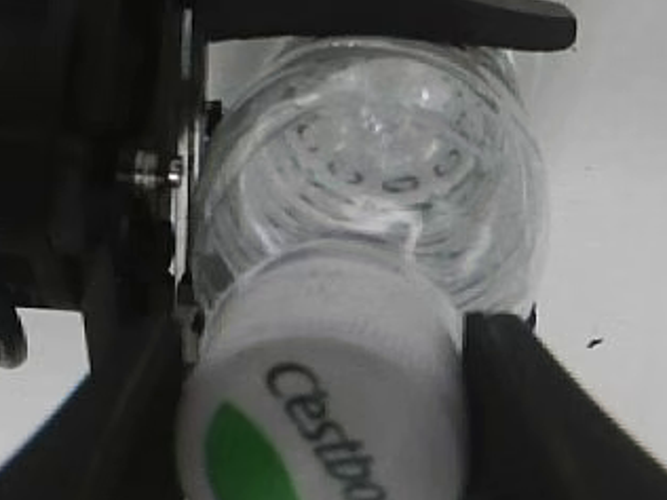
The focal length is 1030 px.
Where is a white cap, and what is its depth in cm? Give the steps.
Pixel: (324, 410)
Opposite edges: (180, 413), (465, 413)
Apparent span = 465 - 180 = 285 px
Real span ≈ 2.9 cm
Distance from the camera = focal length · real span / apparent span = 1030 · 2.9 / 285 = 10.5 cm
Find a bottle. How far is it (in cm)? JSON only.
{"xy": [370, 209], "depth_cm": 16.4}
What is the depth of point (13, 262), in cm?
18.6
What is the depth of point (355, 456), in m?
0.105
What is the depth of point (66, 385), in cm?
31.6
